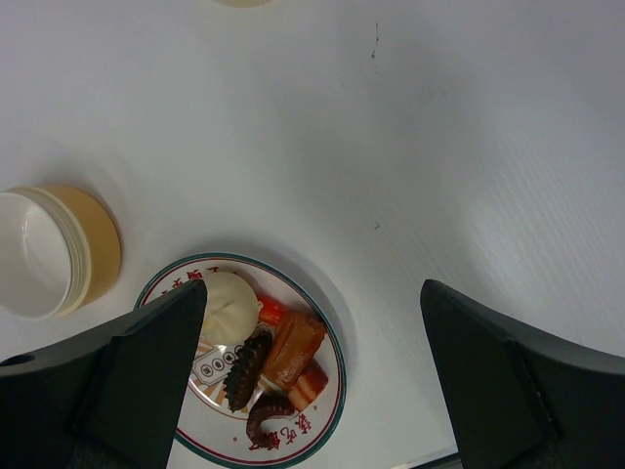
Give the pixel coordinates of an orange-brown chunk. (Use skip if it's out of view.) <293, 347>
The point at <135, 232>: more than 20cm from the lens or not? Yes
Looking at this photo, what's the depth of the point at <180, 79>? Reply in plain English. 30.7cm, roughly.
Point to the cream ball. (Use skip if it's out of view.) <229, 303>
